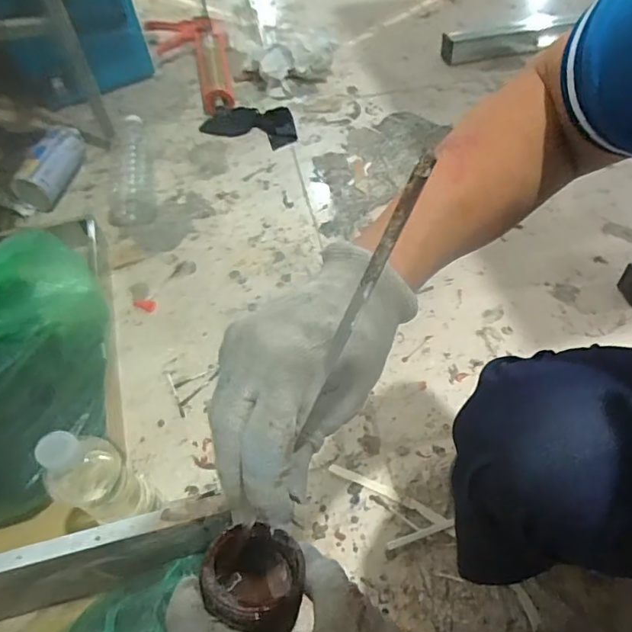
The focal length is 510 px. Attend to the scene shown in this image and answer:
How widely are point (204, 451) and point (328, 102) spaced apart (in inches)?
31.12

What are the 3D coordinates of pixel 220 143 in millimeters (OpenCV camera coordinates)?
(-175, -321, 1068)

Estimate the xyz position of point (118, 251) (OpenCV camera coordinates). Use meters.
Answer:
(-0.308, -0.093, 0.878)

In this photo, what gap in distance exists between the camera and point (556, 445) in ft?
0.852

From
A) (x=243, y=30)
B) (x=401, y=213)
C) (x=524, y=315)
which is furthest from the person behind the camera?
(x=243, y=30)

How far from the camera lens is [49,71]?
106.1 cm

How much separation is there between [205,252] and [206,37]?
59.0cm

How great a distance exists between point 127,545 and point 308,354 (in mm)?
336

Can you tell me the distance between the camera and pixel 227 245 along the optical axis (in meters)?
0.894

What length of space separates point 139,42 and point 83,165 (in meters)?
0.320

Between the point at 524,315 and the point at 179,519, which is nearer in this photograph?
the point at 179,519

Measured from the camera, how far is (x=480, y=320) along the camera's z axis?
0.751 m

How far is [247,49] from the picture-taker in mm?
1292

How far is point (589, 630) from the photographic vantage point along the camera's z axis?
47.9 cm

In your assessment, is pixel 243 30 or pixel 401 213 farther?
pixel 243 30

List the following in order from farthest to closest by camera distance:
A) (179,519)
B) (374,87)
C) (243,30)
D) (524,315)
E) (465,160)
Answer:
(243,30), (374,87), (524,315), (179,519), (465,160)

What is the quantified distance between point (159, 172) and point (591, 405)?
92.3 centimetres

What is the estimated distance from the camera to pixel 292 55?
3.824 ft

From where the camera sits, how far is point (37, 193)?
3.061 ft

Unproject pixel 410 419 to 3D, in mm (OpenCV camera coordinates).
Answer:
(129, 141, 662)

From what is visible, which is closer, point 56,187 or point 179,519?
point 179,519

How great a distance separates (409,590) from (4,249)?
23.03 inches

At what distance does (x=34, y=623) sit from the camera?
50.0 centimetres
